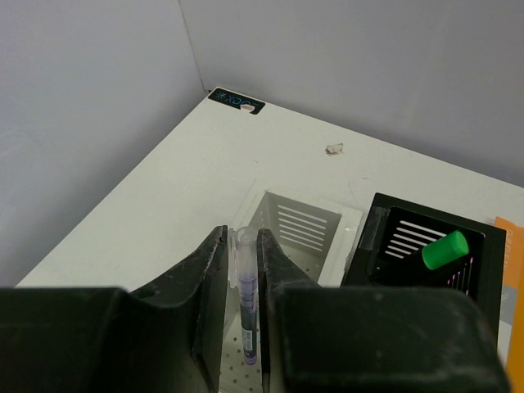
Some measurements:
Tell me whether the green cap at <444, 249> sits left of the fingers.
Answer: no
Determine the axial distance between the fingertips and the green cap at <444, 249>. I need it in inches. A rough figure will do. Just the number.
Answer: 2
